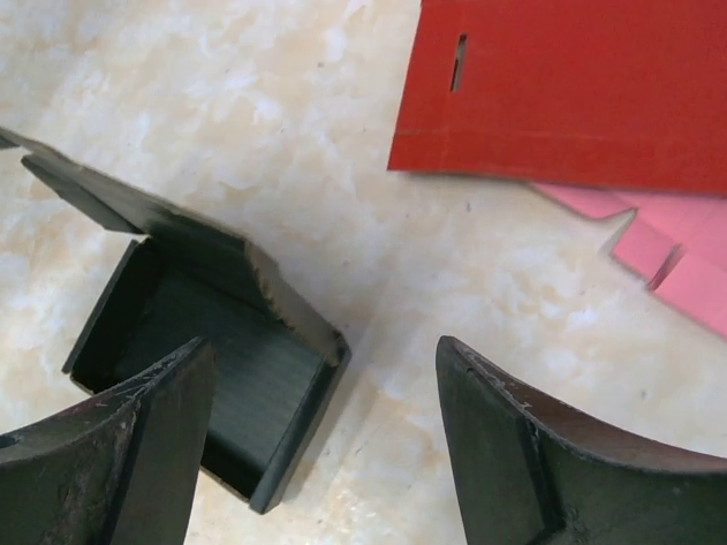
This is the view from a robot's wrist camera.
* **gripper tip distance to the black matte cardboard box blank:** 141 mm
